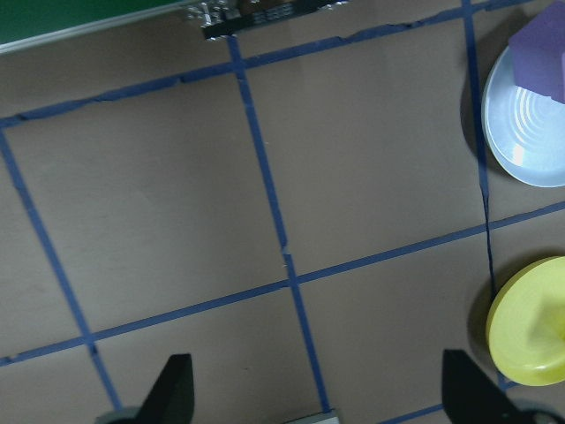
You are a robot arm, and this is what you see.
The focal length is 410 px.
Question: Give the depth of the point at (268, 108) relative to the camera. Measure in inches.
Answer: It's about 16.5 inches away.

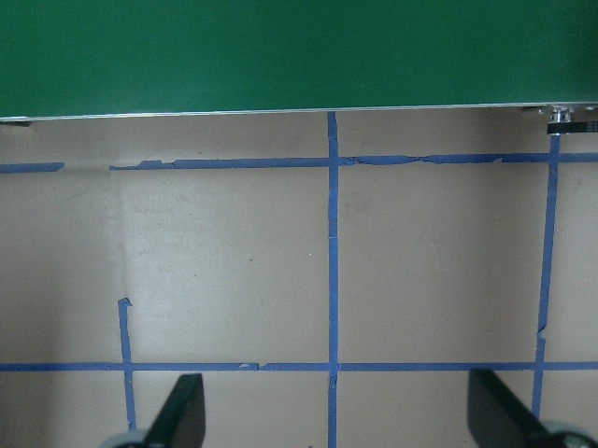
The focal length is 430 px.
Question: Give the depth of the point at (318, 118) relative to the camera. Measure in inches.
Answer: It's about 18.6 inches away.

